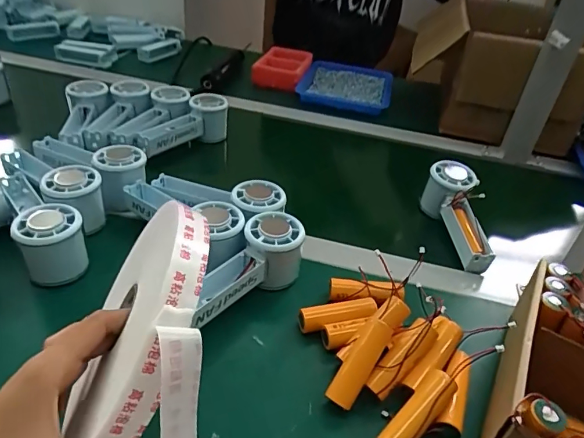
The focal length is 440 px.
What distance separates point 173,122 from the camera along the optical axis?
634mm

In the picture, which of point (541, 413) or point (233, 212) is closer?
point (541, 413)

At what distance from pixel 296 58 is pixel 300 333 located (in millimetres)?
696

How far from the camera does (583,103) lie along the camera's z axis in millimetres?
678

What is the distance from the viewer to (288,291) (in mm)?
441

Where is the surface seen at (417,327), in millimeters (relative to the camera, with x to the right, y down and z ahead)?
(102, 88, 362)

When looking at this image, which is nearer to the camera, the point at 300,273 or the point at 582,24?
the point at 300,273

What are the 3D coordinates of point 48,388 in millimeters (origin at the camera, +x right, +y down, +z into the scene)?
(-124, 86, 226)

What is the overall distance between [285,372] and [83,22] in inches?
38.12

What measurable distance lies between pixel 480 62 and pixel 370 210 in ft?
1.621

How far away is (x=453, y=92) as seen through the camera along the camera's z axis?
720 millimetres

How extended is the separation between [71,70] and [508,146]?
817 millimetres

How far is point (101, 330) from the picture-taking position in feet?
0.825

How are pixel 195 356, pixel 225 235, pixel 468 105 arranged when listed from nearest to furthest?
pixel 195 356 < pixel 225 235 < pixel 468 105

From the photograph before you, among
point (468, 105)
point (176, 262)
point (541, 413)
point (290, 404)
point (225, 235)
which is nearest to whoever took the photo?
point (176, 262)

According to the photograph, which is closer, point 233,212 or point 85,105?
point 233,212

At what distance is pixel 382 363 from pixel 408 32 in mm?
1066

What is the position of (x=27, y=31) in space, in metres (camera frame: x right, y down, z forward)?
(-0.600, -0.425, 1.008)

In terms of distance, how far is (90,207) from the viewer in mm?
466

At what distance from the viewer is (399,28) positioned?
118.0cm

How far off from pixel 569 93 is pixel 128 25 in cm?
100.3

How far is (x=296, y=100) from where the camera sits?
835 millimetres

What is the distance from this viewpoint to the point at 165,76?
0.886 meters
